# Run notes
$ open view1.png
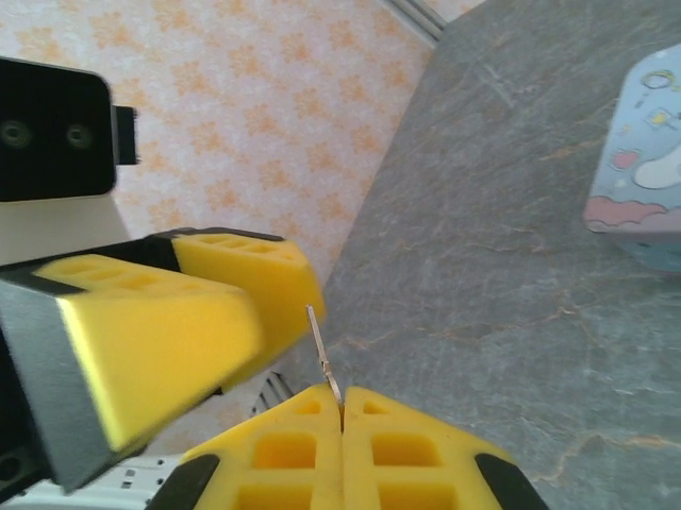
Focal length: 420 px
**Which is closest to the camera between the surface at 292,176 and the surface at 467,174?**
surface at 467,174

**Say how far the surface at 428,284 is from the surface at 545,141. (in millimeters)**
196

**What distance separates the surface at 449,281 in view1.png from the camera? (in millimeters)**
459

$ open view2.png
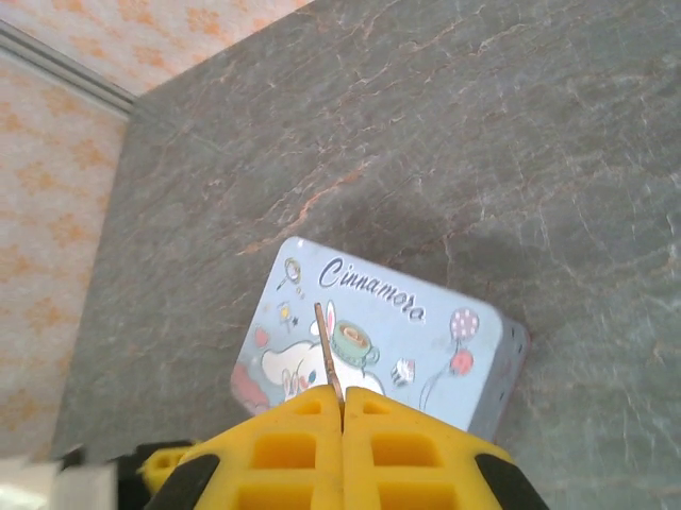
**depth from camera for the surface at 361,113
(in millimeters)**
407

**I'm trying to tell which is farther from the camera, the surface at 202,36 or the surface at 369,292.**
surface at 202,36

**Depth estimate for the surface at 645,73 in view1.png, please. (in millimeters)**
266

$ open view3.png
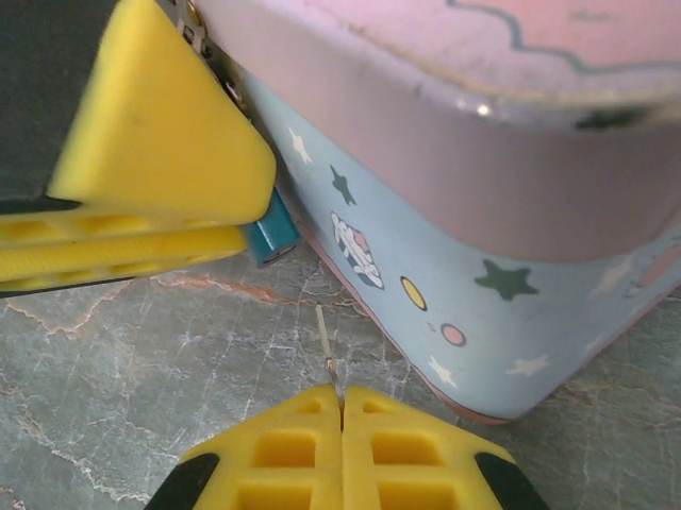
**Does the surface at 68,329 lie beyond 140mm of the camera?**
yep

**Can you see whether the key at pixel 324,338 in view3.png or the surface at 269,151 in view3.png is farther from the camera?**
key at pixel 324,338 in view3.png

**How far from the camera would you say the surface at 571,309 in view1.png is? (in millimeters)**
323

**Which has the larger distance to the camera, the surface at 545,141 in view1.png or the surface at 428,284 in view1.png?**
surface at 428,284 in view1.png

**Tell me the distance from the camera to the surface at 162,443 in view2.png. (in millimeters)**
293

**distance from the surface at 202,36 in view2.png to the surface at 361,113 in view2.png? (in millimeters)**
350

